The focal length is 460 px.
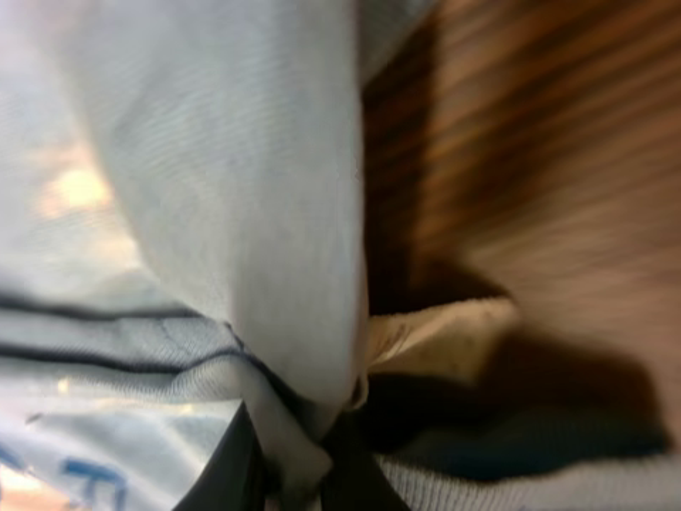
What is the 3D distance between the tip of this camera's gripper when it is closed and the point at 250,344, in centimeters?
1.9

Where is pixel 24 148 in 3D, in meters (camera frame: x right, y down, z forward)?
(-0.076, -0.026, 0.102)

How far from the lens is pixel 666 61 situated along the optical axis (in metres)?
0.075

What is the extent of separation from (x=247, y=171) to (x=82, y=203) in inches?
1.81

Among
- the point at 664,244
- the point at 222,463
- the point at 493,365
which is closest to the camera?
the point at 222,463

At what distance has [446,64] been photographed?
8.1 centimetres

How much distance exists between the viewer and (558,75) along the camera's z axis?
79mm

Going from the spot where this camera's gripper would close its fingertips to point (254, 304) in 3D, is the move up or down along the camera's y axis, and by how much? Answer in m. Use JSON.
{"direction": "up", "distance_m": 0.024}

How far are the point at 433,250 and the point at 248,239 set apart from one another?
0.128 ft

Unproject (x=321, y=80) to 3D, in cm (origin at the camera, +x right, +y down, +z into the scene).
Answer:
(-0.4, -3.1, 8.2)

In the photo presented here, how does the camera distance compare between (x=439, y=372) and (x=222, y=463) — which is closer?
(x=222, y=463)

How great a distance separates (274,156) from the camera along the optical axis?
8.9 centimetres

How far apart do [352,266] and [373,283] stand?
1.6cm

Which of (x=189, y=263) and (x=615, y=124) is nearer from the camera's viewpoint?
(x=615, y=124)

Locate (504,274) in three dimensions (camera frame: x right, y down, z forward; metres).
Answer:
(0.033, 0.004, 0.099)

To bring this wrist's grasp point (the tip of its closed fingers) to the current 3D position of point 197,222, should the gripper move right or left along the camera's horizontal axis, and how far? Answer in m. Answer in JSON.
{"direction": "left", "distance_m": 0.021}

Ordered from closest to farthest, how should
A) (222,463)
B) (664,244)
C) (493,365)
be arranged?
(222,463) < (664,244) < (493,365)

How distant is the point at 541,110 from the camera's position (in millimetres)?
82

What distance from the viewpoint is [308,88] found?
3.28 inches

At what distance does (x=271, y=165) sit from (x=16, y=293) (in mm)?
90

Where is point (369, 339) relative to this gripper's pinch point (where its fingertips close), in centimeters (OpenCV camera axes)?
(1.6, -1.6, 0.8)

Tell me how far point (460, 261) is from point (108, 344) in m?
0.094

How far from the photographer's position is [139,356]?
0.118 metres

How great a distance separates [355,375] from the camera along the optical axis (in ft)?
0.312

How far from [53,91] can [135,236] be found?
3.6cm

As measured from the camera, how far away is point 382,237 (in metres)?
0.101

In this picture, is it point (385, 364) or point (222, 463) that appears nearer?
point (222, 463)
